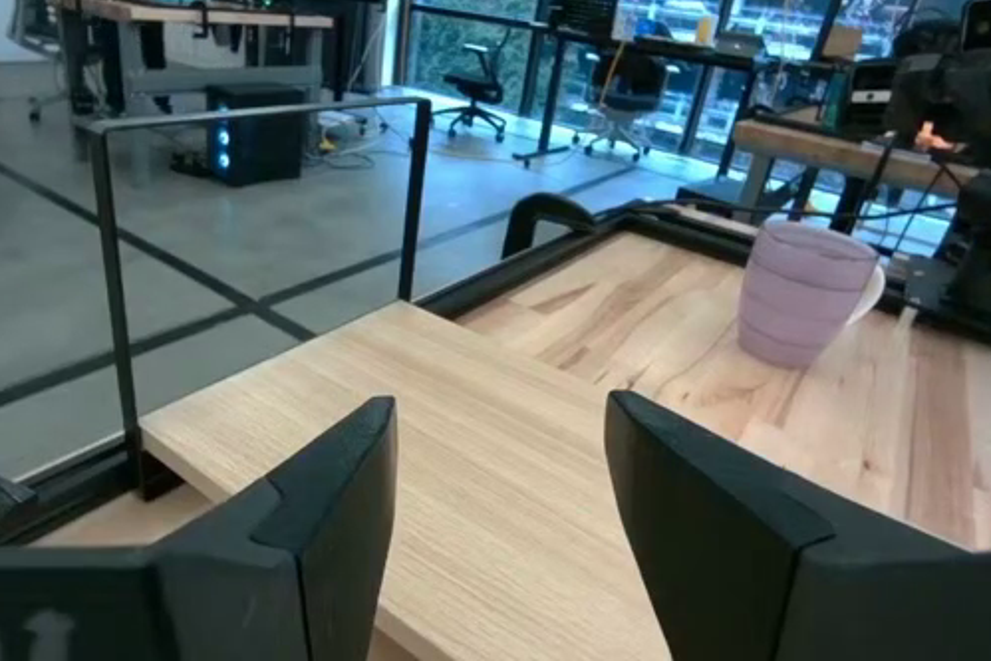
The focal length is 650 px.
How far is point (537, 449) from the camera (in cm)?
32.4
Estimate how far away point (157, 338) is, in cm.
202.7
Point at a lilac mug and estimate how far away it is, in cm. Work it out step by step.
Location: (815, 282)
Opposite edges: (785, 366), (830, 230)
Size in the image = √((830 − 785)² + (366 − 230)²) = 143 px
True size ≈ 11.7 cm
Distance = focal length × true size / size in the image = 650 × 11.7 / 143 = 53.2 cm
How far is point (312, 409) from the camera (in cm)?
33.0
